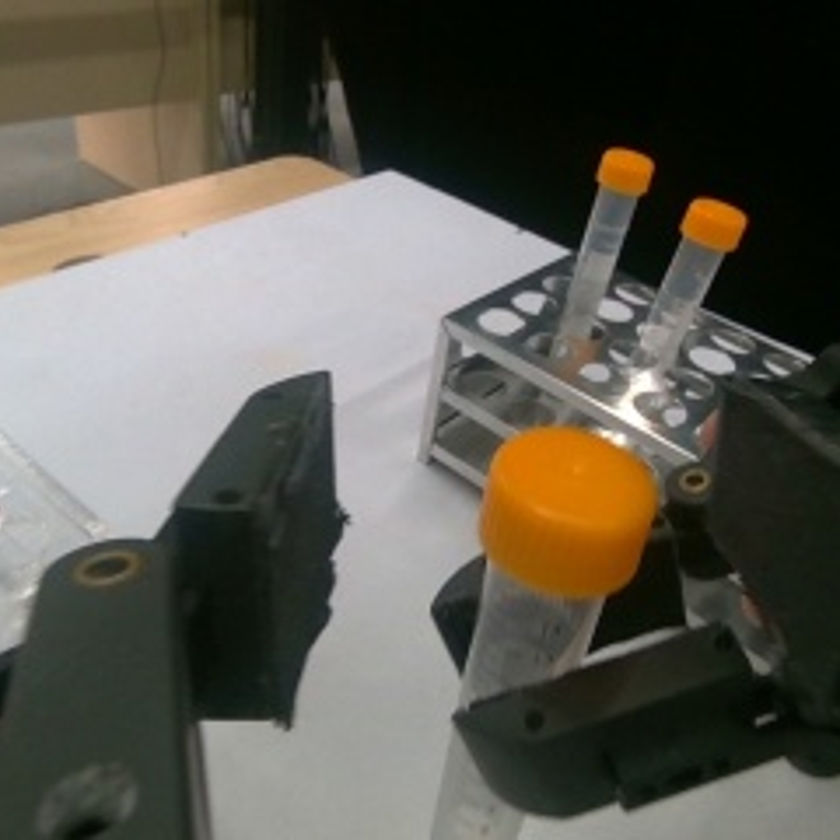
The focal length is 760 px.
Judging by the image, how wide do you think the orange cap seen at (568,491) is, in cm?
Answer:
It's about 2.1 centimeters across.
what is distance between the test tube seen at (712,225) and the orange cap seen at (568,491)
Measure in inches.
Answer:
About 8.1 inches.
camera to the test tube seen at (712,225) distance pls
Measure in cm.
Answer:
Maybe 26.8 centimeters.
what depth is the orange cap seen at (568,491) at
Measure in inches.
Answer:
I'd estimate 3.7 inches.
